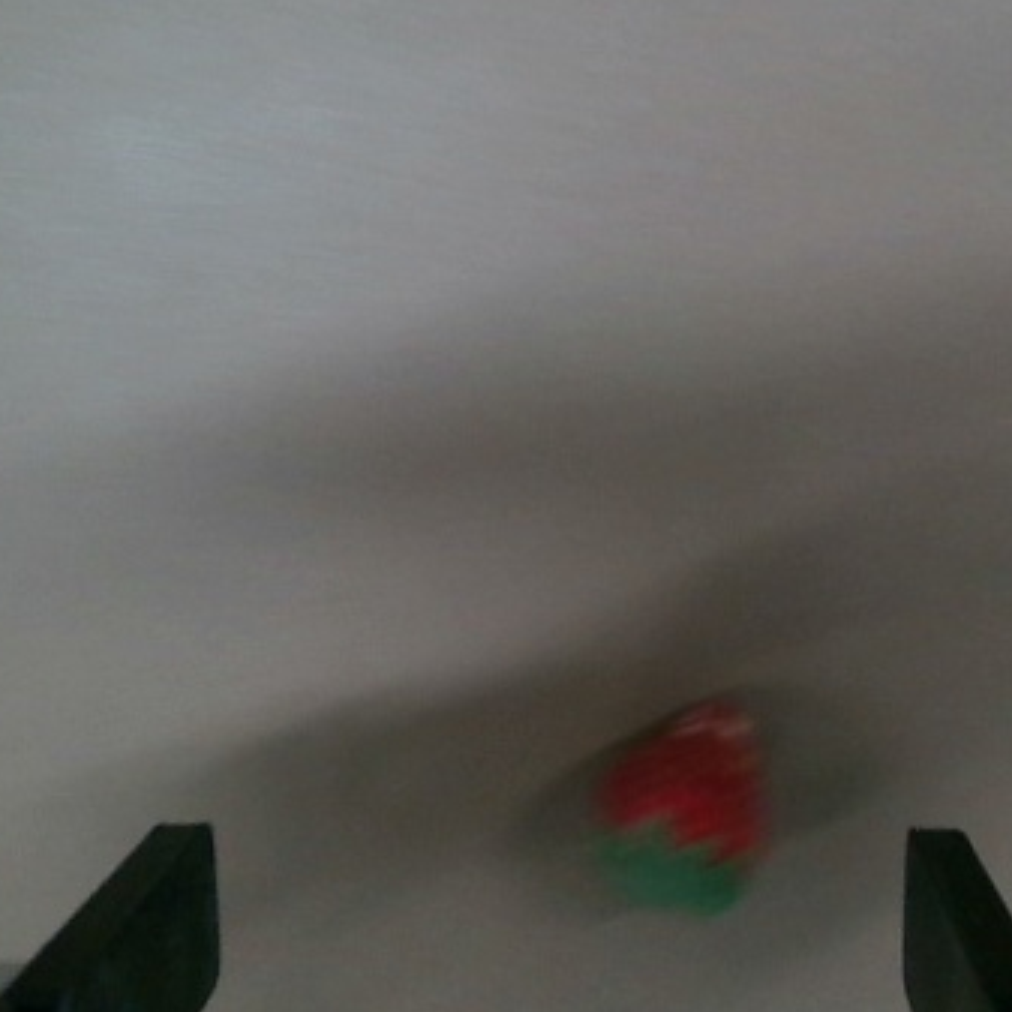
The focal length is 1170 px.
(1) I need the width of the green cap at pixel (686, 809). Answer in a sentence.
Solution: The breadth of the green cap at pixel (686, 809) is about 3.2 centimetres.
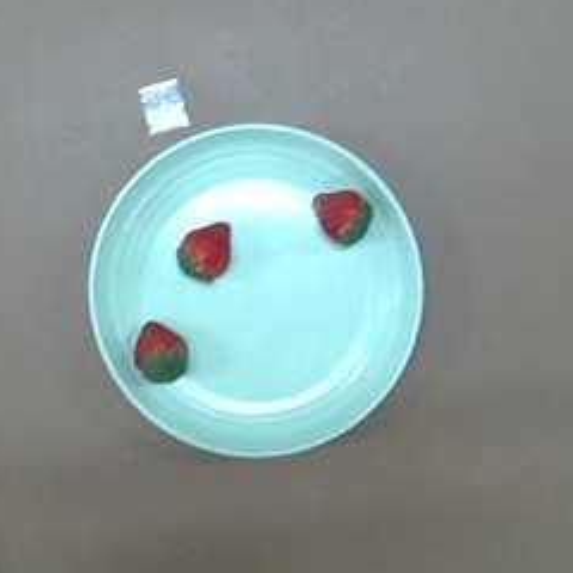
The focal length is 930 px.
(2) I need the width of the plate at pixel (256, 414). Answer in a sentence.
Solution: The breadth of the plate at pixel (256, 414) is about 19.9 centimetres.
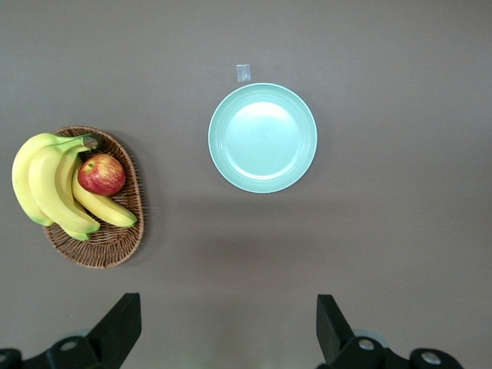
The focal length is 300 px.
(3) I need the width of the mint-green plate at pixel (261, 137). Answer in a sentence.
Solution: The breadth of the mint-green plate at pixel (261, 137) is about 19.8 centimetres.
